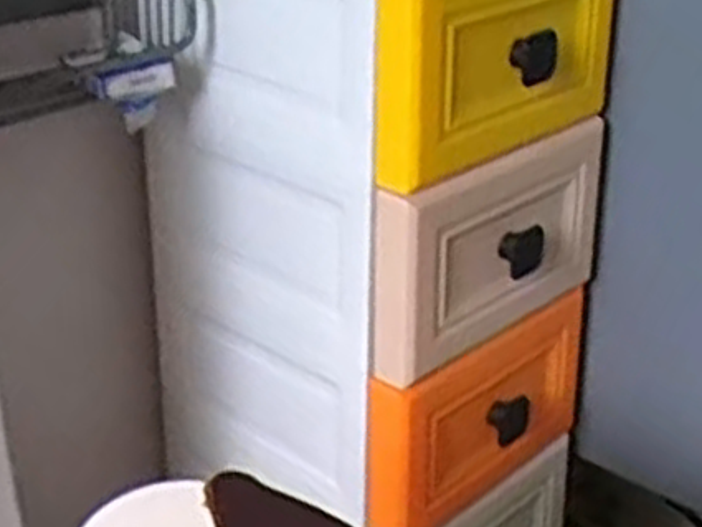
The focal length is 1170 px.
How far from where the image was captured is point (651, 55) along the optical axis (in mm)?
860

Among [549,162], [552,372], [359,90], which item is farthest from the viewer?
[552,372]

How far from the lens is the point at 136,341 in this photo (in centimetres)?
101.6

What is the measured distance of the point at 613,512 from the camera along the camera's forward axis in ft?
4.703

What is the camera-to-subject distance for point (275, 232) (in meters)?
0.874

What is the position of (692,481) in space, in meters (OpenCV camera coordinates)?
(0.298, 0.190, 1.010)

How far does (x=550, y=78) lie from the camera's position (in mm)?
822

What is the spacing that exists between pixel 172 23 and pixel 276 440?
0.341 meters

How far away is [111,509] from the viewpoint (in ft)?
1.743

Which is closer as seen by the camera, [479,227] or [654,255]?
[479,227]

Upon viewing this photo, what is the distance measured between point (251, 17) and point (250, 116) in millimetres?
75

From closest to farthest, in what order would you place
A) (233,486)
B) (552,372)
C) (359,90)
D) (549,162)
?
(233,486) < (359,90) < (549,162) < (552,372)

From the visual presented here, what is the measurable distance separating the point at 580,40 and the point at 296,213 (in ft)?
0.799

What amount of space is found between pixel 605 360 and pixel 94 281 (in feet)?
1.446

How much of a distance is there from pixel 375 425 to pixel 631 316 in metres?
0.254

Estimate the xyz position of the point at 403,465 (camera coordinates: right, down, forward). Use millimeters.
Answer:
(39, 148, 862)

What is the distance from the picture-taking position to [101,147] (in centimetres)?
94.1

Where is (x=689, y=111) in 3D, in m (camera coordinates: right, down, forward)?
(0.249, -0.112, 0.846)

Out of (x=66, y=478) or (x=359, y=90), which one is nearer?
(x=359, y=90)

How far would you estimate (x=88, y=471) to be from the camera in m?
1.024

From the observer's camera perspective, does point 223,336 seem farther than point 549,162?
Yes

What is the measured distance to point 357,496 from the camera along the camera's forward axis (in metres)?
0.909

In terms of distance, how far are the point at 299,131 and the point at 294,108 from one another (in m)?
0.017
